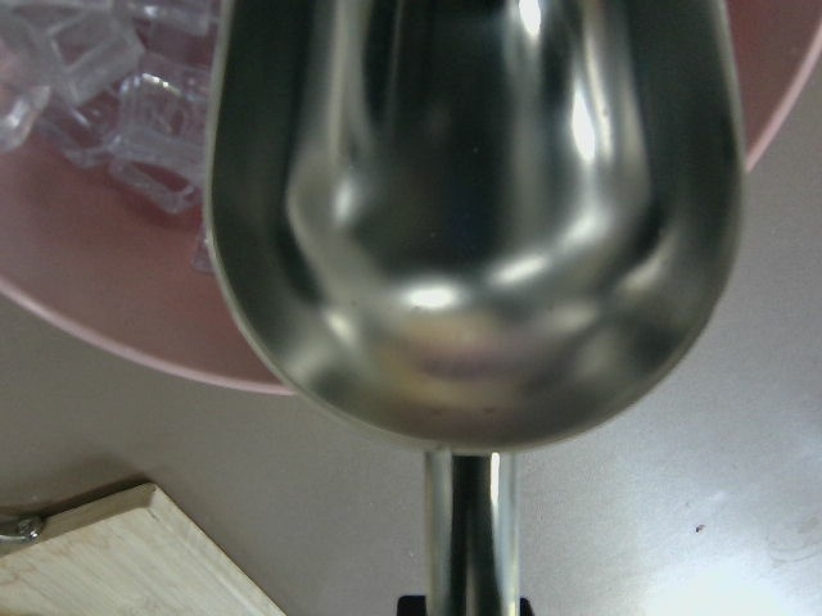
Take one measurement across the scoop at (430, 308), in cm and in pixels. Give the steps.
Physical size: about 10.0 cm
Edges: (233, 308), (713, 308)
Size in the image = 713 - 233 = 480 px
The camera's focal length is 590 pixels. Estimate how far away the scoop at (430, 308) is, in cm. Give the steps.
Distance = focal length * physical size / size in the image = 590 * 10.0 / 480 = 12.3 cm
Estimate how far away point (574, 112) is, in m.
0.12
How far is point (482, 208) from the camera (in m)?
0.12
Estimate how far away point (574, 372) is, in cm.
12.1
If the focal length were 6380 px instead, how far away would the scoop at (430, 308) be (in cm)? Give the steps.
Distance = focal length * physical size / size in the image = 6380 * 10.0 / 480 = 132.9 cm
